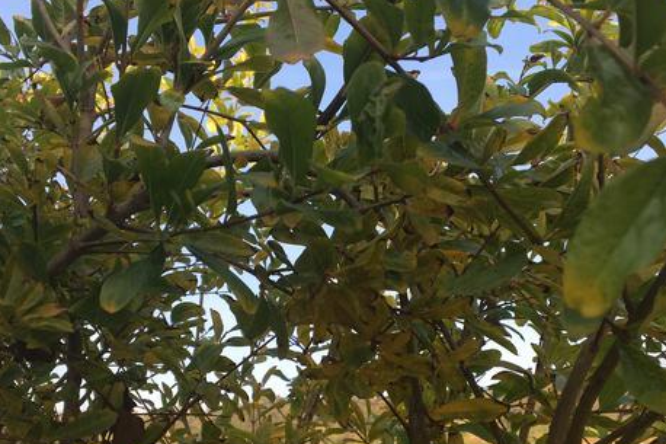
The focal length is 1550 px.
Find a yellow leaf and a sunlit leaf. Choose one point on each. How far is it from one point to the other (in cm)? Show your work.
Yellow leaf: at (470, 409), depth ~ 76.6 cm
Sunlit leaf: at (624, 232), depth ~ 52.5 cm
Difference in the image plane ~ 7.8 cm
Depth difference = 76.6 - 52.5 = 24.1 cm
Straight-line distance = sqrt(difference in the image plane**2 + depth difference**2) = sqrt(7.8**2 + 24.1**2) = 25.3 cm
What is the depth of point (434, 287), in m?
0.859
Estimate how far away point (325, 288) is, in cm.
83.4
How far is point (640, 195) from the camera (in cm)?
53.0
